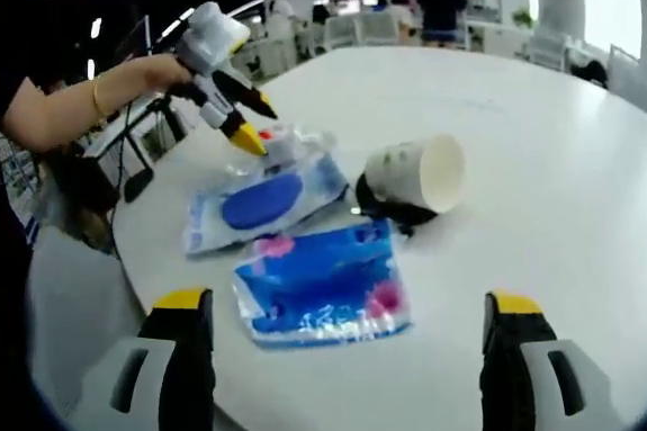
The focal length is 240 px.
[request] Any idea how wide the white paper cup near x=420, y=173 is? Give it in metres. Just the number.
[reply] 0.051
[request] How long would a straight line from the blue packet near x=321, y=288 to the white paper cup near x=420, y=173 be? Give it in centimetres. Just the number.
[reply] 11.7
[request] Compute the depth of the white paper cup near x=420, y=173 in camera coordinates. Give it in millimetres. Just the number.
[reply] 176
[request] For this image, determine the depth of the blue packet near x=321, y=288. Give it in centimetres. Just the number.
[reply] 17.4
